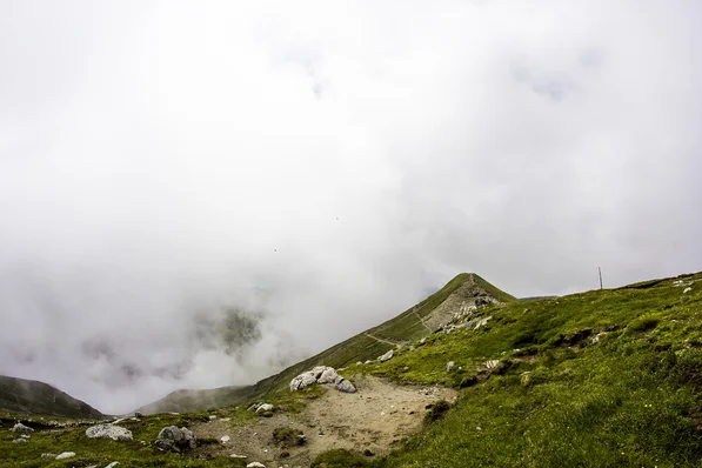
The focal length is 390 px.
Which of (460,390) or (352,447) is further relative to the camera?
(460,390)

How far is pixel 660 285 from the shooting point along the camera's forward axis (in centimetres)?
7534

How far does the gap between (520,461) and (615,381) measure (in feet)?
27.4

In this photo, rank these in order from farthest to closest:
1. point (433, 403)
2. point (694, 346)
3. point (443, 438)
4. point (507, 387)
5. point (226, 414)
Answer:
point (226, 414) → point (433, 403) → point (507, 387) → point (443, 438) → point (694, 346)

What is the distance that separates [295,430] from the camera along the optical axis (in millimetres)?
42321

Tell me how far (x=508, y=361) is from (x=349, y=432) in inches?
747

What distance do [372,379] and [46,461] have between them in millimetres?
48103

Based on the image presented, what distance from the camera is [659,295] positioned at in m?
53.4

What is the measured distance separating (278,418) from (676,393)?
41.4 meters

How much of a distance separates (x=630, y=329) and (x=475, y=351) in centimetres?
3345

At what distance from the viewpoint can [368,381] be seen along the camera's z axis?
221ft

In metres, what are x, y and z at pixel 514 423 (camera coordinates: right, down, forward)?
(10.68, 12.40, 25.72)

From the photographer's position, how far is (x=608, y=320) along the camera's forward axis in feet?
153

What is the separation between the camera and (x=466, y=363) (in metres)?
59.0

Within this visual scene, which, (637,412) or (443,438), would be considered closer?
(637,412)

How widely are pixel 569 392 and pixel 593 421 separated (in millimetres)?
5213

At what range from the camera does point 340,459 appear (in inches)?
1266

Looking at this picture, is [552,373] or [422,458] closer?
[422,458]

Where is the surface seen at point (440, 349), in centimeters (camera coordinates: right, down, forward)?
(1694, 2194, 7460)

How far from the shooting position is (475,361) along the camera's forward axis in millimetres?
59218

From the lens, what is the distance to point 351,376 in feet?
241

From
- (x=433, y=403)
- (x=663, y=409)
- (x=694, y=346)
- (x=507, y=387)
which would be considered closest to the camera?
(x=663, y=409)

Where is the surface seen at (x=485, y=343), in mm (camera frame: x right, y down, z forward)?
(22379, 18351, 65712)
